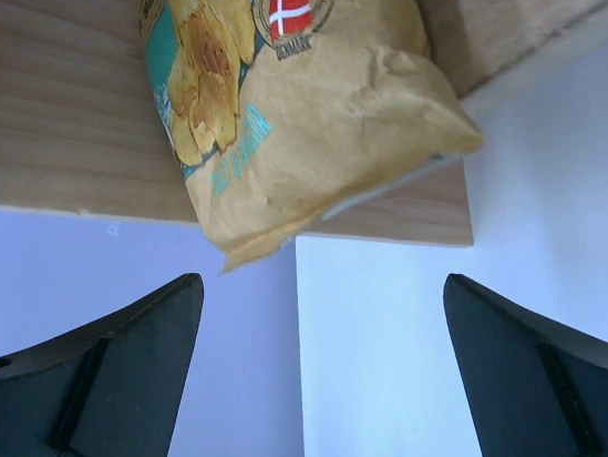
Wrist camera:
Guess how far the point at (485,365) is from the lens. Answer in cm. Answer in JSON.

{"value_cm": 11.1}

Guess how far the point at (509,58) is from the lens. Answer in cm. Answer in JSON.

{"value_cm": 12.5}

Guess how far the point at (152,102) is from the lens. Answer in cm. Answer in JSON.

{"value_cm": 28.6}

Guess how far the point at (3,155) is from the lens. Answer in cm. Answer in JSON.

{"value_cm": 24.1}

